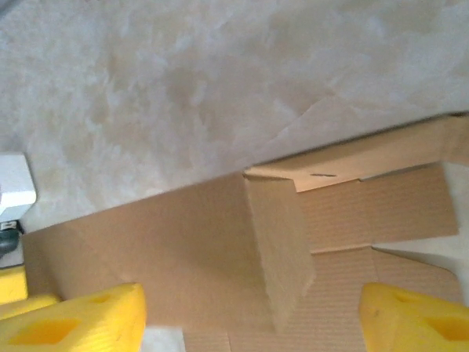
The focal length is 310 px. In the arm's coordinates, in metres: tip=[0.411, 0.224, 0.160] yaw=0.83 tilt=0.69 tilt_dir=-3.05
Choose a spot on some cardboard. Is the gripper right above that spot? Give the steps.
Cardboard: pixel (215, 249)
Spot straight below the gripper: (255, 297)
Gap right in the picture ≈ -0.016 m
Gap up in the picture ≈ 0.013 m
Picture right, in the arm's axes = (cos(yaw), sin(yaw)) = (cos(0.83), sin(0.83)) = (0.675, 0.738)
Picture up, in the arm's axes = (-sin(yaw), cos(yaw)) = (-0.738, 0.675)
Move = gap right · picture right + gap up · picture up = -0.016 · (0.675, 0.738) + 0.013 · (-0.738, 0.675) = (-0.020, -0.003) m
New position = tip + move = (0.411, 0.224) + (-0.020, -0.003) = (0.391, 0.221) m
Length of the move = √((-0.020)² + (-0.003)²) = 0.02022 m
Lined up (within 0.02 m)? 0.02022 ≥ 0.02, so no
